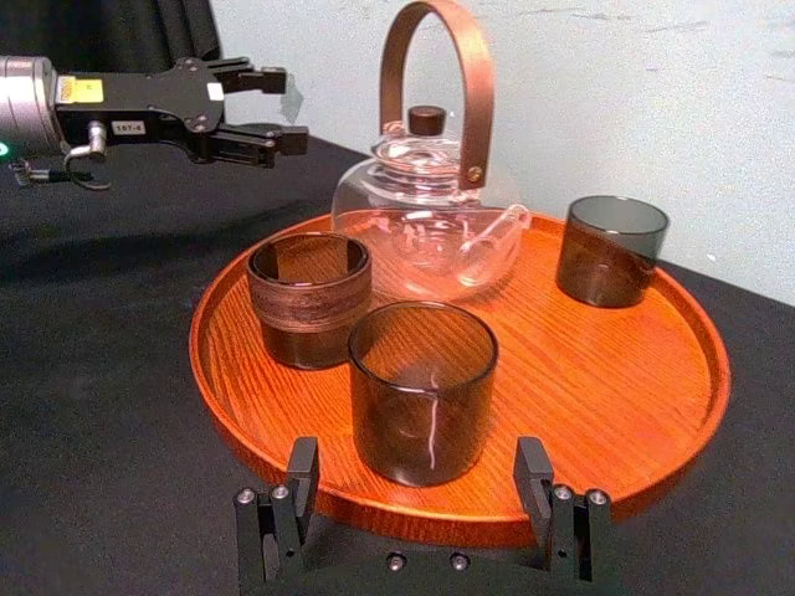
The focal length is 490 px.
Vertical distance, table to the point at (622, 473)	0.0 cm
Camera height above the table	19.4 cm
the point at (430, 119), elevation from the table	12.0 cm
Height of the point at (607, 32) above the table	16.4 cm
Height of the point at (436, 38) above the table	14.8 cm
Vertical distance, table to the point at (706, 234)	2.6 cm
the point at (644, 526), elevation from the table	0.0 cm
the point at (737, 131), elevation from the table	10.6 cm
